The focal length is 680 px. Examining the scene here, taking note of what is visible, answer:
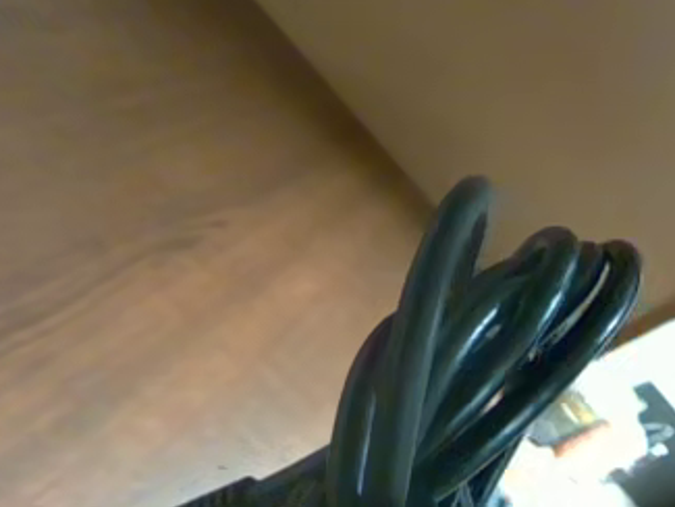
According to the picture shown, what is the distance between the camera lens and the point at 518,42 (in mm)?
805

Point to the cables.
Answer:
[474,381]

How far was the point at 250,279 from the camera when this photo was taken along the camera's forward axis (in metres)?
0.577

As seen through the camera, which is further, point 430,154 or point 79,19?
point 430,154

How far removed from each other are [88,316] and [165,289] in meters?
0.069

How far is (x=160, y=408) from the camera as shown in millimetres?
441

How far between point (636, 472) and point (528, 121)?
2276mm

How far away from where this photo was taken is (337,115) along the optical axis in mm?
881

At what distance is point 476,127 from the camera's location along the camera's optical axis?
85.7 cm

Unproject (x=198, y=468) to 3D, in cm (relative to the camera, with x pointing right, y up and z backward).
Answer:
(-8.9, -13.9, -43.4)

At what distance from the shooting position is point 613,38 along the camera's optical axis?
0.757 m

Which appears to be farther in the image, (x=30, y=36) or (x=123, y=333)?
(x=30, y=36)

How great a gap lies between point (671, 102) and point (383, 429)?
0.789 m

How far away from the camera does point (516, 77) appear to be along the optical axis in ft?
2.688

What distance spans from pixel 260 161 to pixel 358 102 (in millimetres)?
262

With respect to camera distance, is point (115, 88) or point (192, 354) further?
point (115, 88)

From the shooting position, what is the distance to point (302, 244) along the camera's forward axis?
65.7cm

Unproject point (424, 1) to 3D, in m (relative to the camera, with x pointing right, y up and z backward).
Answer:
(0.108, 0.309, -0.835)
